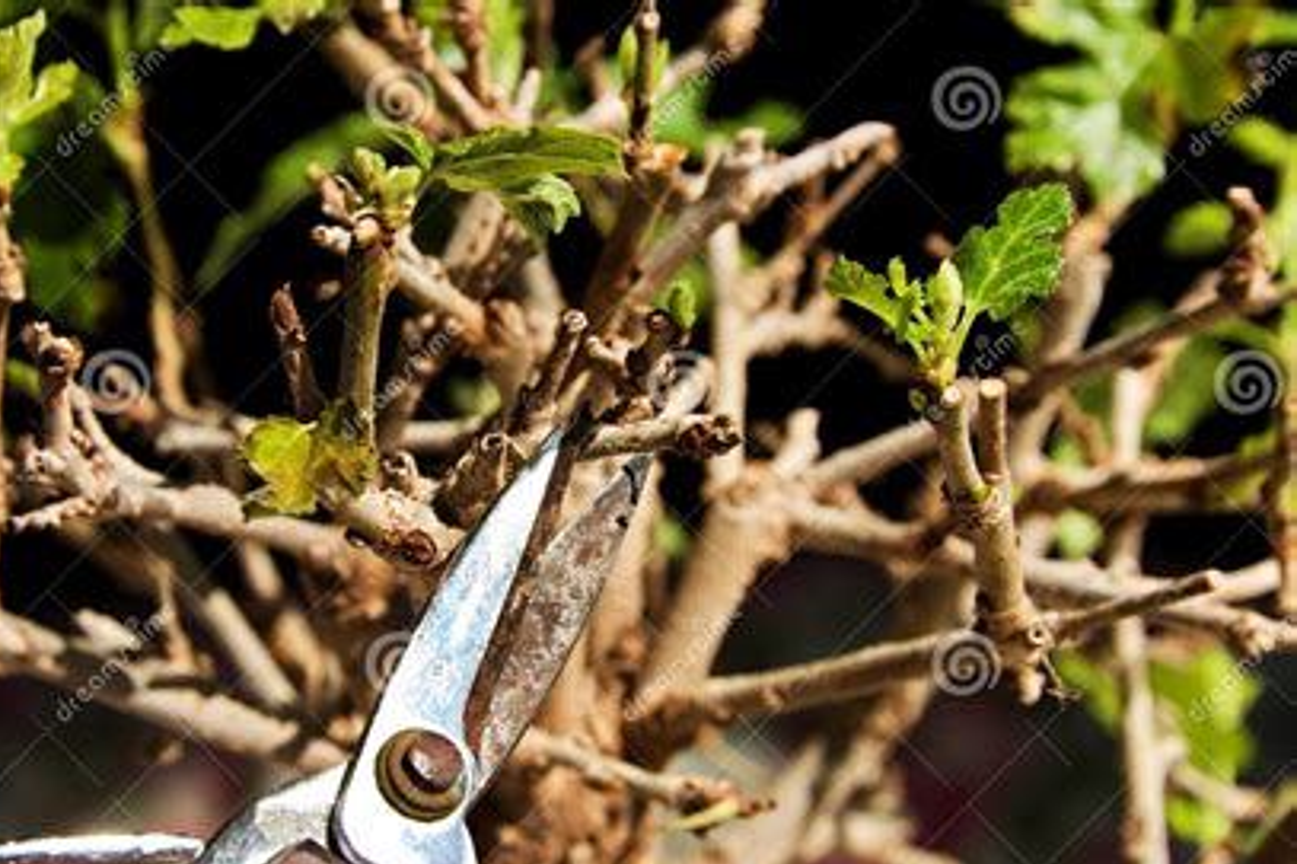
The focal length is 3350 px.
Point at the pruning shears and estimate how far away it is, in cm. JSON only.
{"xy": [422, 744], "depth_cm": 54.1}
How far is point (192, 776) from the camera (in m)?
0.753
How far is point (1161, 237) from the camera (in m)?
0.740
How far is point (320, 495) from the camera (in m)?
0.536
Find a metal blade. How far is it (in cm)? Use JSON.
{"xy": [552, 616], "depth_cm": 55.2}
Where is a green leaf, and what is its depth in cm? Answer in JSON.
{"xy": [524, 157], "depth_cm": 53.0}
